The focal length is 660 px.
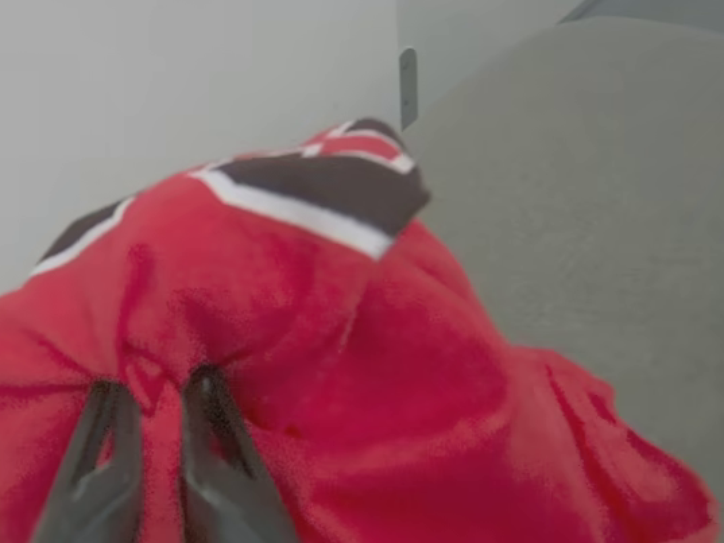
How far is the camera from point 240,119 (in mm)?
601

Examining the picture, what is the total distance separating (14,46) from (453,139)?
1.174 ft

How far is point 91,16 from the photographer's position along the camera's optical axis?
439 mm

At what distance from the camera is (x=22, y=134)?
1.405 ft

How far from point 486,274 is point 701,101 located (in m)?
0.24

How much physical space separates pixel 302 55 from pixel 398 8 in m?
0.17

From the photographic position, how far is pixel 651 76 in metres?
0.62

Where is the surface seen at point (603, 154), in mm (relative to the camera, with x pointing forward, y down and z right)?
(554, -86, 171)

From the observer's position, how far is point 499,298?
46.6 cm

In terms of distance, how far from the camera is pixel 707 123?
568 millimetres

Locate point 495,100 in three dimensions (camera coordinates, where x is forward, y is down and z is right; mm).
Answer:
(623, -147, 109)

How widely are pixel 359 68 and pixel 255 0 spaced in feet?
0.57

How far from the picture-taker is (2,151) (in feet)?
1.38

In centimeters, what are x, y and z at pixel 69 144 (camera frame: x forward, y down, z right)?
(46.4, -9.7, -21.6)

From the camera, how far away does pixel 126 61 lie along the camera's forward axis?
0.48m

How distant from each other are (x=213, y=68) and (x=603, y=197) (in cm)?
31.1

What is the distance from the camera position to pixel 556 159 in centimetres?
55.6
